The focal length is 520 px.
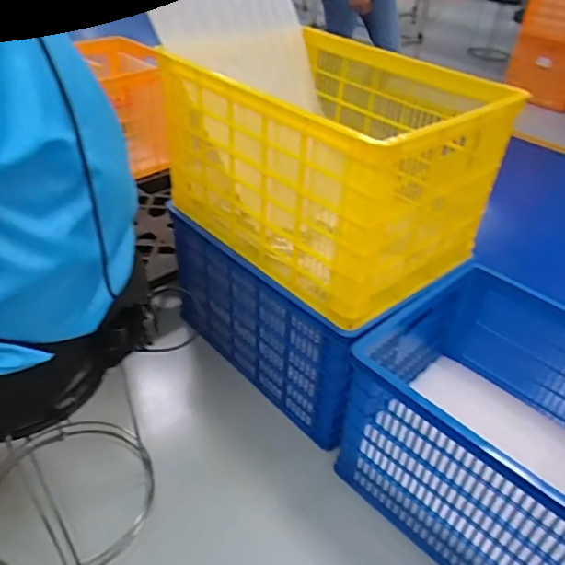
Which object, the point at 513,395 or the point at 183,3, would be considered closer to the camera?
the point at 183,3

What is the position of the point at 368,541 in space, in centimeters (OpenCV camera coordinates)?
(18.0, 54.0, 108.6)

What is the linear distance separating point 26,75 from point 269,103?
21.02 inches

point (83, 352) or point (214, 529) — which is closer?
point (83, 352)

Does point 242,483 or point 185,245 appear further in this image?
point 185,245

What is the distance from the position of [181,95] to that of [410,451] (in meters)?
0.906

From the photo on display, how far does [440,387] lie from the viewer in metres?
1.339

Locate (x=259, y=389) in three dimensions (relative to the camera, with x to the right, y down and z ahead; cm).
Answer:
(-6.1, 29.2, 141.9)

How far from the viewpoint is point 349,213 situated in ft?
2.964

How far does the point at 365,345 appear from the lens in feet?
3.438

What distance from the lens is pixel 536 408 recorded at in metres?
1.304

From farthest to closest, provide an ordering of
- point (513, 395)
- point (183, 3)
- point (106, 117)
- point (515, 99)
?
point (513, 395), point (183, 3), point (515, 99), point (106, 117)

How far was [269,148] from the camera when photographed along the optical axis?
1.015 meters

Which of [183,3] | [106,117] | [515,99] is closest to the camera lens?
[106,117]

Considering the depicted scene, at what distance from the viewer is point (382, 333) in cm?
109.0

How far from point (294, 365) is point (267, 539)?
14.88 inches

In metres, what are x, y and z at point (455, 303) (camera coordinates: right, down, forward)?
(0.442, 0.053, 1.335)

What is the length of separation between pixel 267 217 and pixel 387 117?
465mm

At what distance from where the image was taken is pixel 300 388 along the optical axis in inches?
49.66

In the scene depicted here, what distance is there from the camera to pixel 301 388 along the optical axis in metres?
1.257

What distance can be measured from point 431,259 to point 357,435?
1.424 feet

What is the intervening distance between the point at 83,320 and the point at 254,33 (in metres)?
0.922

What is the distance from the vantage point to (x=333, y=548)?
1.080 m
